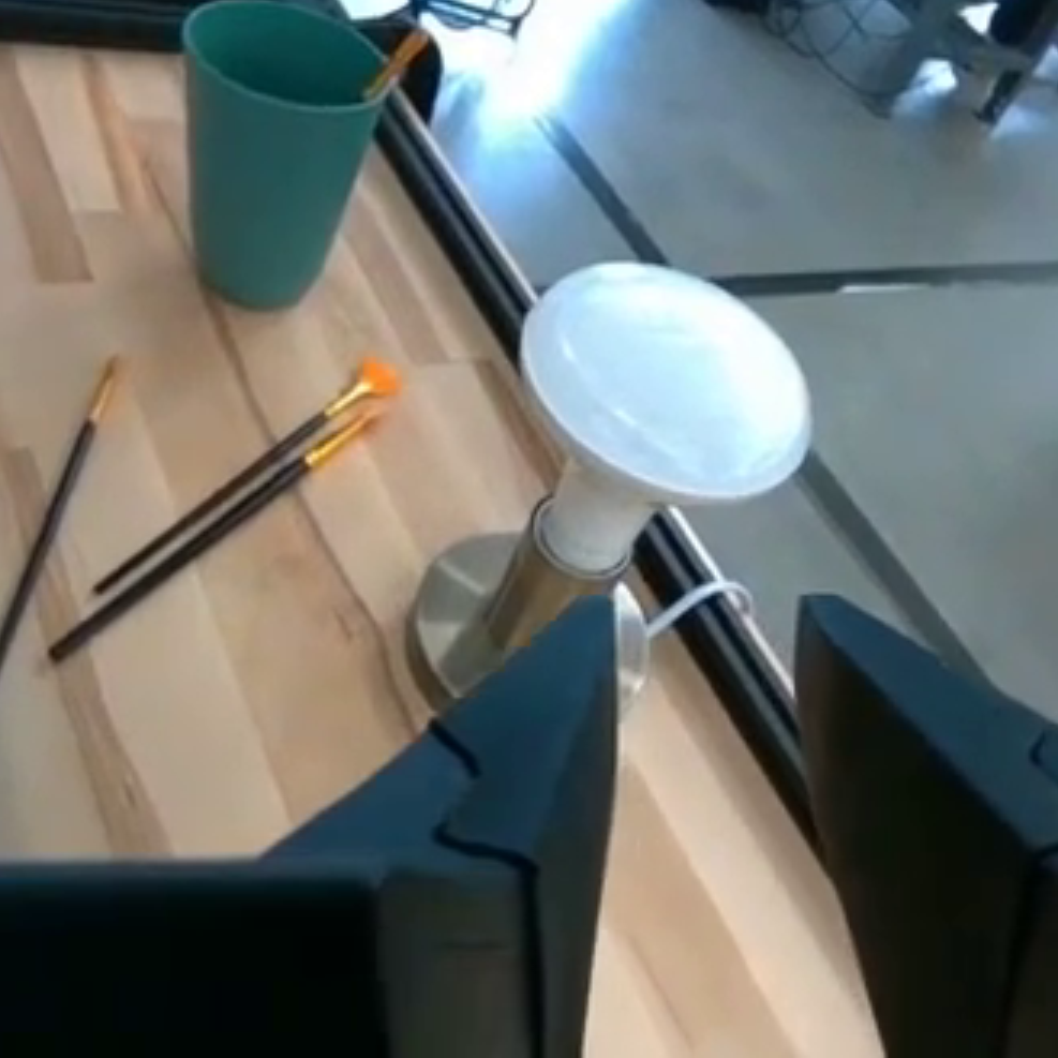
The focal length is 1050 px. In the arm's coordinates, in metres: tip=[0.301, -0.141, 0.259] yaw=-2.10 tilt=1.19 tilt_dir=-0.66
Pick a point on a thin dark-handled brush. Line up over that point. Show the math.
Thin dark-handled brush: pixel (107, 381)
Spot straight below the gripper: below the picture
Error right in the picture ≈ -0.162 m
Error up in the picture ≈ 0.284 m
Picture right, in the arm's axes = (cos(yaw), sin(yaw)) = (cos(-2.10), sin(-2.10)) = (-0.505, -0.863)
Picture up, in the arm's axes = (-sin(yaw), cos(yaw)) = (0.863, -0.505)
Move = error right × picture right + error up × picture up = -0.162 × (-0.505, -0.863) + 0.284 × (0.863, -0.505) = (0.327, -0.004) m
Target = tip + move = (0.301, -0.141) + (0.327, -0.004) = (0.628, -0.145) m
Distance to move = √(0.327² + (-0.004)²) = 0.327 m
Already lined up (within 0.02 m)? 0.327 ≥ 0.02, so no
